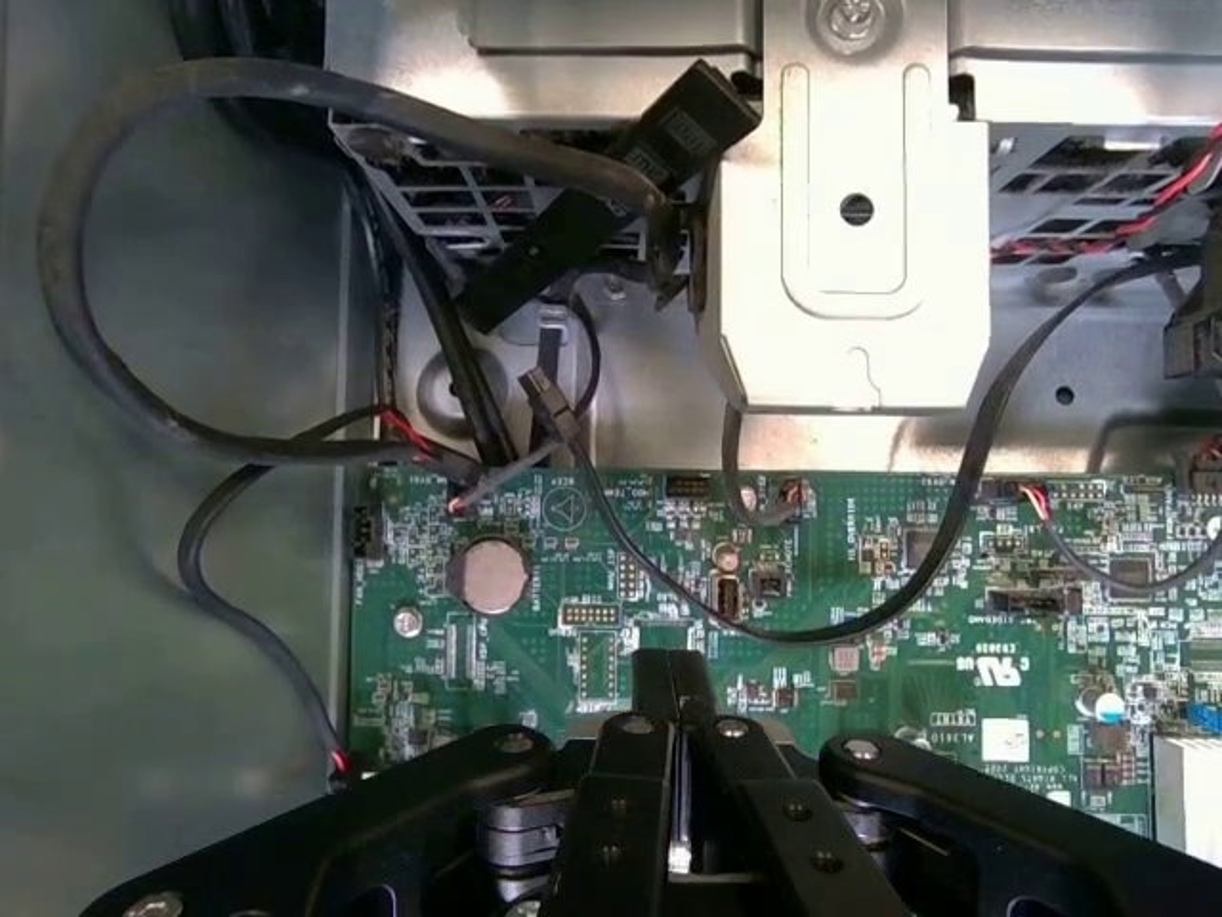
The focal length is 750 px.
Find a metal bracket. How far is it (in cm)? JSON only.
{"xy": [848, 209], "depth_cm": 13.5}
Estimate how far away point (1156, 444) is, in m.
0.23
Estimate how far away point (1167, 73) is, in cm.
13.8
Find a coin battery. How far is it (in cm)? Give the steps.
Location: (493, 574)
Edges: (447, 576), (529, 576)
Size in the image = 529 − 447 = 82 px
Real size ≈ 2.3 cm
Depth = focal length × real size ÷ size in the image = 750 × 2.3 ÷ 82 = 21.0 cm
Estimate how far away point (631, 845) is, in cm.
7.7
